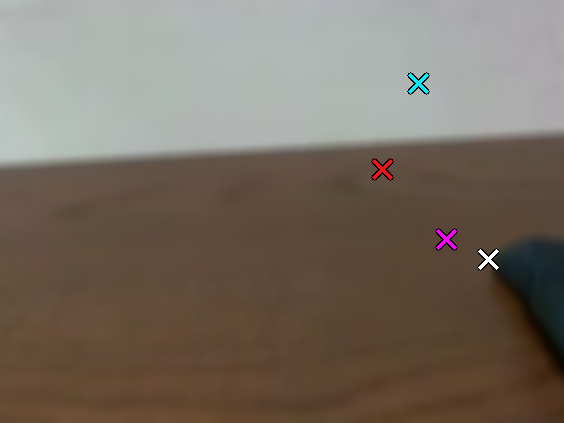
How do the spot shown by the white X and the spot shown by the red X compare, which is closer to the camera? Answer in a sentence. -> Depth-wise, of the spot shown by the white X and the spot shown by the red X, the nearer is the spot shown by the white X.
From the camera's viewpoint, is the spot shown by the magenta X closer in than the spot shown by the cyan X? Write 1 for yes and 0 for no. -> 1
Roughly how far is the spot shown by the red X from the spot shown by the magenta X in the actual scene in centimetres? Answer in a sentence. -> The spot shown by the red X and the spot shown by the magenta X sit about 12.2 cm from each other.
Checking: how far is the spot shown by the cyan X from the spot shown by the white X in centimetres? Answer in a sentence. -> distance from the spot shown by the cyan X to the spot shown by the white X is roughly 20.2 cm
